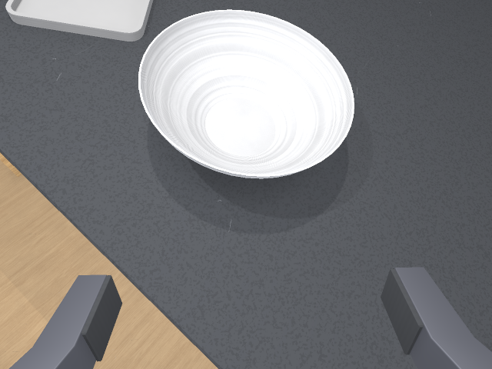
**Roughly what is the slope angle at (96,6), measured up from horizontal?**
0 deg

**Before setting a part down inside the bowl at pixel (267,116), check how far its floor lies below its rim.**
6.6 cm

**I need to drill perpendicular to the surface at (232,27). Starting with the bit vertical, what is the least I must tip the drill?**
59 deg

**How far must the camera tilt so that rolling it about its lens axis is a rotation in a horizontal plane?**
28 deg

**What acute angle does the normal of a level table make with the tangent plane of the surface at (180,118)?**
46 deg

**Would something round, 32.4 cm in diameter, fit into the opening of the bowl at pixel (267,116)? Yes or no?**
no

